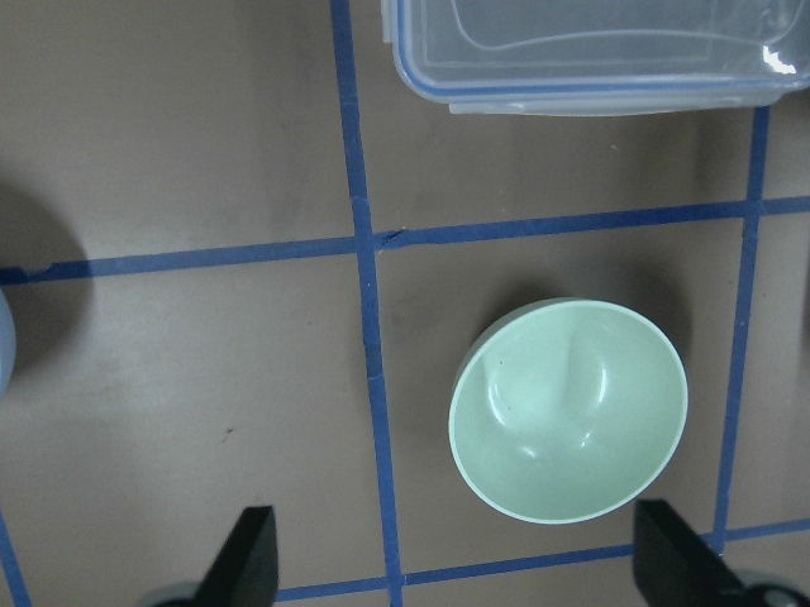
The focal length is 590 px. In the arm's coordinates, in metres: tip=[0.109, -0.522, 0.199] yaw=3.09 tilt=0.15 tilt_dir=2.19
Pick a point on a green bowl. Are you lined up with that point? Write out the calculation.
Green bowl: at (570, 404)
Going straight down, the gripper lands at: (396, 325)
Gap right in the image ≈ 0.108 m
Gap up in the image ≈ -0.056 m
Image right, in the arm's axes = (cos(yaw), sin(yaw)) = (cos(3.09), sin(3.09)) = (-0.999, 0.052)
Image up, in the arm's axes = (-sin(yaw), cos(yaw)) = (-0.052, -0.999)
Move = gap right × image right + gap up × image up = 0.108 × (-0.999, 0.052) + (-0.056) × (-0.052, -0.999) = (-0.105, 0.062) m
Goal = tip + move = (0.109, -0.522) + (-0.105, 0.062) = (0.004, -0.460) m
Distance to move = √((-0.105)² + 0.062²) = 0.122 m
Lined up (within 0.02 m)? 0.122 ≥ 0.02, so no
